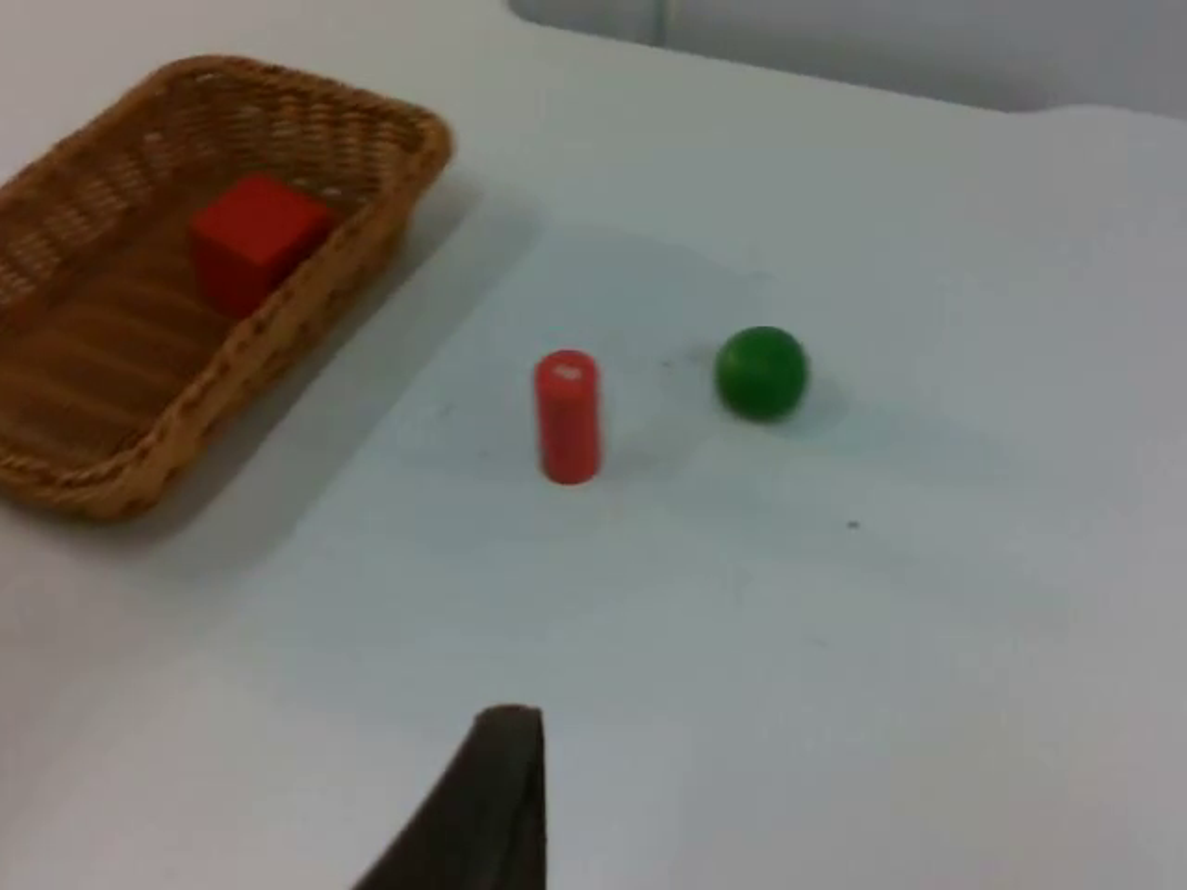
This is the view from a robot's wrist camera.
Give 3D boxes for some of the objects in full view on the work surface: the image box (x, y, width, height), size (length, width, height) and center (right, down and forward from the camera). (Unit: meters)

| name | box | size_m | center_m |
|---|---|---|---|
| red cylinder | [534, 350, 67, 134] | [0.027, 0.022, 0.062] | [-0.011, -0.008, 0.505] |
| green ball | [716, 326, 93, 95] | [0.041, 0.030, 0.039] | [0.078, -0.028, 0.535] |

